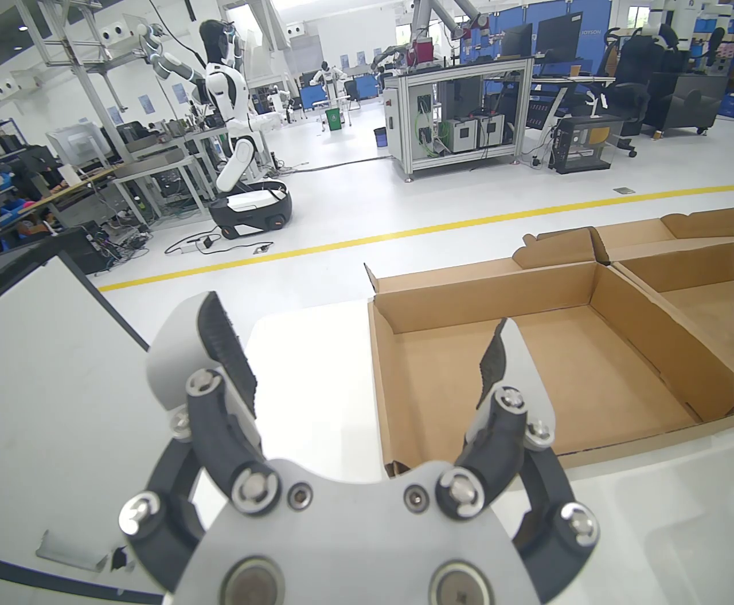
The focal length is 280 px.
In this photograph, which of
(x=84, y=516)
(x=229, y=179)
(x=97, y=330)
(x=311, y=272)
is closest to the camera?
(x=84, y=516)

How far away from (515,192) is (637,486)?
2.562 m

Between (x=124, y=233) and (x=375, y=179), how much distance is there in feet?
10.065

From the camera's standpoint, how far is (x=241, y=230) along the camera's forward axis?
246.8cm

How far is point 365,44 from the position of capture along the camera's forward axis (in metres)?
4.849

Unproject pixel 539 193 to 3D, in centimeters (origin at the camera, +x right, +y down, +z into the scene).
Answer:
(147.4, -90.9, 216.1)

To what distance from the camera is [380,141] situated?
4006 millimetres

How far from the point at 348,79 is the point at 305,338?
685.2cm

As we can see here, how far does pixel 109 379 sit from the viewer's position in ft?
1.405

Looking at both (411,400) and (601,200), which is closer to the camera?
(411,400)

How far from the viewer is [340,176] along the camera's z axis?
333.3cm

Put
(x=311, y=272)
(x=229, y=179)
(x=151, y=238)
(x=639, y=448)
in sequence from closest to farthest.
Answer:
(x=639, y=448)
(x=311, y=272)
(x=229, y=179)
(x=151, y=238)

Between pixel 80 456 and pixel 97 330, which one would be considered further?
pixel 97 330

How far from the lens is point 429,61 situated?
93.65 inches

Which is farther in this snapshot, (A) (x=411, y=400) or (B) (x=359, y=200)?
(B) (x=359, y=200)

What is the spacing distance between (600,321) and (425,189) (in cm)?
253.6

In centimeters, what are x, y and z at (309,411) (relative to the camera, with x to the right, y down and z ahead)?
(-6.2, 13.5, 35.1)

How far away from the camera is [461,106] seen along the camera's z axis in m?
2.741

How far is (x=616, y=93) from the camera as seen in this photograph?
243.3 cm

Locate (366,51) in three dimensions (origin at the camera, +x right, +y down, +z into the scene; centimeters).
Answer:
(16.6, -478.8, 492.9)

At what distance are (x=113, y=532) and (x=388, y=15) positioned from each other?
686.0cm

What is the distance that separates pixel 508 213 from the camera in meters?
2.018

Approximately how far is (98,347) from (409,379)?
19.36 inches
